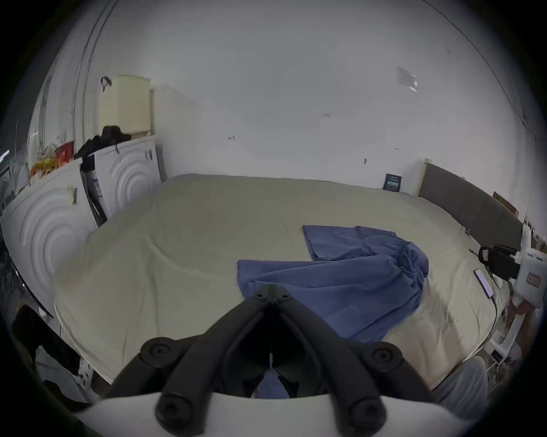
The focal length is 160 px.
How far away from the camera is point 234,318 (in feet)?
0.229

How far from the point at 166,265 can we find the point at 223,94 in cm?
110.3

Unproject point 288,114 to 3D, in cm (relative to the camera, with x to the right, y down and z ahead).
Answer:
(9.5, -69.3, 91.9)

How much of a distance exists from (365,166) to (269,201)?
84.3 cm

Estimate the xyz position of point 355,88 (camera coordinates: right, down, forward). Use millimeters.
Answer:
(556, -897, 774)

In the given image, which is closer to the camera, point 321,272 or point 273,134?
point 321,272

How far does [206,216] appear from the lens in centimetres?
56.5

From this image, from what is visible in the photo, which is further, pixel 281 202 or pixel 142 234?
pixel 281 202

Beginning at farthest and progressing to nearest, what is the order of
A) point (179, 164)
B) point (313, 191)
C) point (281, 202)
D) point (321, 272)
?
point (179, 164), point (313, 191), point (281, 202), point (321, 272)

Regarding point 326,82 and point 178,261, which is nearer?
point 178,261

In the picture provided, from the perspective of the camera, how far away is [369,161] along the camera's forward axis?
3.364 ft

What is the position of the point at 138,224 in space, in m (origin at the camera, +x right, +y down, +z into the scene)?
(-0.536, 0.019, 0.493)

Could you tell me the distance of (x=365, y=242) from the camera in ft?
1.518

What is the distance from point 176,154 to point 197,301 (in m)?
1.223

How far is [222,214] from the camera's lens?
58.4 cm

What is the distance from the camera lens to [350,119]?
0.895 metres

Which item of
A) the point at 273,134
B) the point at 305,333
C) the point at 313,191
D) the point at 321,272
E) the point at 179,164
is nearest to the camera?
the point at 305,333

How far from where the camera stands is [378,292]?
0.991 feet

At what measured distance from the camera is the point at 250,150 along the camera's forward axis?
1.054 meters

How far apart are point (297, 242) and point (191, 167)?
1090 millimetres

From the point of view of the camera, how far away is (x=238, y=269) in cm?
36.5

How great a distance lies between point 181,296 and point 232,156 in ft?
3.323

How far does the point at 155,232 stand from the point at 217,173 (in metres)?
0.798
